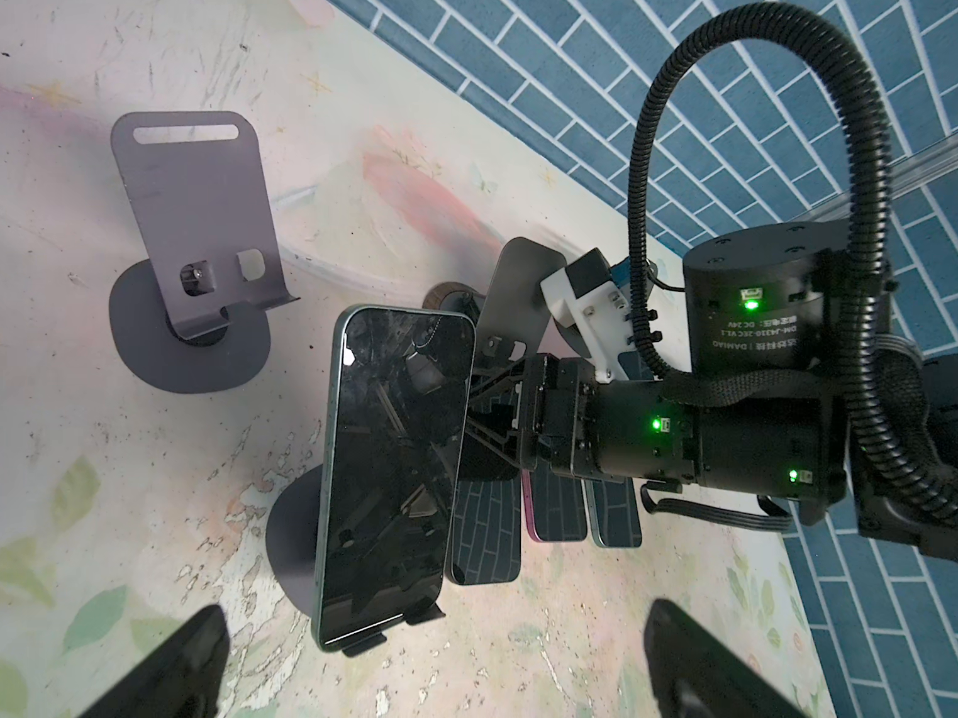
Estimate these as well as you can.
What's the fingertip-to-target distance if the target is the phone stand seen at (x=192, y=300)? 174 mm
